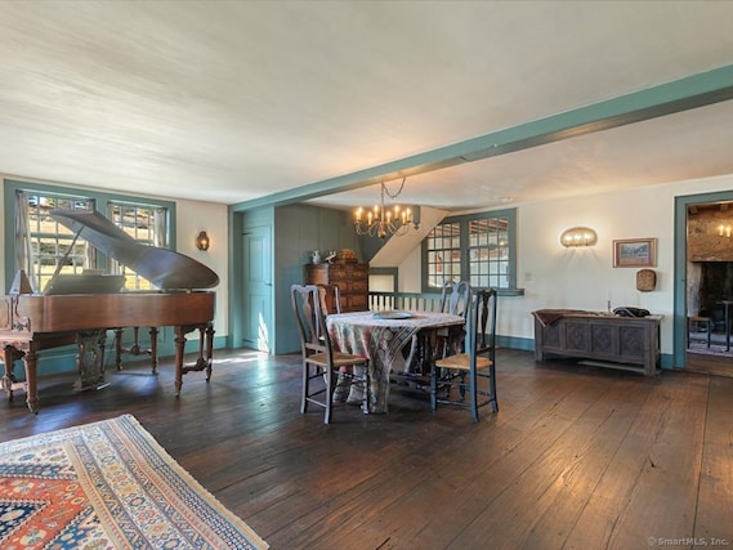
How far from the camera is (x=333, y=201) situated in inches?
247

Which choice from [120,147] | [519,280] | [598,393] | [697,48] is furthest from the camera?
[519,280]

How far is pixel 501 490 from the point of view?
7.28ft

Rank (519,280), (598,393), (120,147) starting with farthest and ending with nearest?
(519,280) > (598,393) > (120,147)

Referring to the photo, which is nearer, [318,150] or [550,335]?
[318,150]

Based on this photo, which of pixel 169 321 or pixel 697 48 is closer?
pixel 697 48

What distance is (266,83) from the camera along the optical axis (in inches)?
92.9

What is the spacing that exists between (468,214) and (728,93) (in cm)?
484

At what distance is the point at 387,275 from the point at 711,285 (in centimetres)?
654

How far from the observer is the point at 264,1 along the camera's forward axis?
166 cm

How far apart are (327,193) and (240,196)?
1612mm

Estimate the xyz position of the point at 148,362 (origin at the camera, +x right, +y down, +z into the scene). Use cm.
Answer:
(-301, 121, 530)

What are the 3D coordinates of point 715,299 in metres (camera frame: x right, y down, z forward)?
(6.92, 0.48, 8.12)

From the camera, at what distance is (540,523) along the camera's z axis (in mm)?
1926

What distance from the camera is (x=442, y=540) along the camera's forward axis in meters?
1.79

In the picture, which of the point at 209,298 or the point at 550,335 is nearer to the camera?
the point at 209,298

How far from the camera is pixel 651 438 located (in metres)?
2.95

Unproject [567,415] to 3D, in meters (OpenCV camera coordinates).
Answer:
(1.71, 1.20, 3.44)

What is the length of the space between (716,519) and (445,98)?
270 centimetres

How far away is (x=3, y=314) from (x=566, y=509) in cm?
442

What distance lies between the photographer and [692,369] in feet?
16.9

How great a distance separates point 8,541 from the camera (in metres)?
1.70

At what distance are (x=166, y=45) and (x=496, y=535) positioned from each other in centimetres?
285
